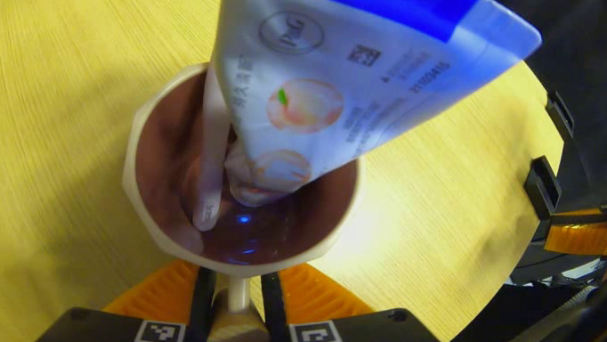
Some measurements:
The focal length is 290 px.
Depth reading at the spot at pixel (329, 323)? Round it. The camera sees the spot at pixel (329, 323) at a depth of 8cm.
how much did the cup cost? i can't tell what the cup cost from a photo.
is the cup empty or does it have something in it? it has things standing in it, so it's not empty.
Which sits closer to the camera, the spot at pixel (133, 66) or the toothpaste tube @ (350, 56), in this frame? Depth-wise, of the spot at pixel (133, 66) and the toothpaste tube @ (350, 56), the nearer is the toothpaste tube @ (350, 56).
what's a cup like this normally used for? it's normally used for holding drinks, though it can also hold small items.
Is the spot at pixel (379, 152) nearer to the camera than the cup @ (135, 190), or the other way round? Looking at the cup @ (135, 190) and the spot at pixel (379, 152), what sits nearer the lens is the cup @ (135, 190).
